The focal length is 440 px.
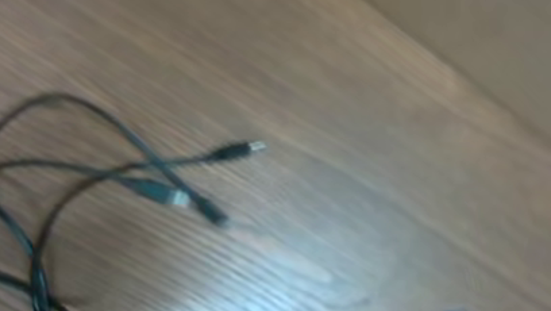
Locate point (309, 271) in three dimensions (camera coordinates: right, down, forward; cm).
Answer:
(3.0, 9.9, 36.7)

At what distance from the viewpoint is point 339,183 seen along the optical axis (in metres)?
0.393

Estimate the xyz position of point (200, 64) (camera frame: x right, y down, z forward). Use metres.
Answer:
(-0.063, -0.077, 0.383)

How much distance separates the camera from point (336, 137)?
40.2 centimetres

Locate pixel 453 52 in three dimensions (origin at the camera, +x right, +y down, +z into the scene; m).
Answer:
(0.179, -0.104, 0.442)

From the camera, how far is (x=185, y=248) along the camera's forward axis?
0.345 m

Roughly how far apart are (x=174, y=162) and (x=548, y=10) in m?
0.328

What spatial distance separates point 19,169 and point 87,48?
0.354 ft

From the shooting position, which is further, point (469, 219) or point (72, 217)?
point (469, 219)

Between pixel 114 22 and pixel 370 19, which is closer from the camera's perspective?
pixel 114 22

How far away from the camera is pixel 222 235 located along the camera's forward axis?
355mm

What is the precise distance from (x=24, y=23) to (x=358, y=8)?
0.957 feet

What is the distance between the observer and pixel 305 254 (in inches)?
14.56

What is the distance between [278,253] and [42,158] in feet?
0.641

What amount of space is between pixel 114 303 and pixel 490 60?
401 mm

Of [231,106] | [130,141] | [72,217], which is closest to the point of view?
[72,217]

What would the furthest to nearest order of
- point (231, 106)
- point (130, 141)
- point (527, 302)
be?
point (527, 302), point (231, 106), point (130, 141)

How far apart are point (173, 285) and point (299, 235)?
0.110 metres

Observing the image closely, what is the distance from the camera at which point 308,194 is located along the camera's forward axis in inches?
15.08

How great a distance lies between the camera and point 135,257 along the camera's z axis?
33.4 cm

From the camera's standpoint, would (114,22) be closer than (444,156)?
Yes

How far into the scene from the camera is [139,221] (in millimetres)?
341

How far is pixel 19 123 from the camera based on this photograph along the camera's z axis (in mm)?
334
